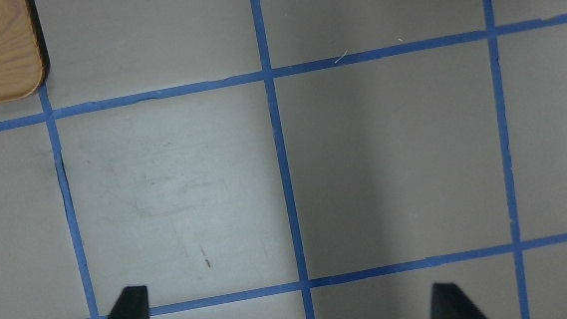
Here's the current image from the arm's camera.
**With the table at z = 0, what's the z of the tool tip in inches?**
13.5

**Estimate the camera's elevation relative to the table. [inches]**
19.5

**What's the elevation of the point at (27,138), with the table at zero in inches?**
0.0

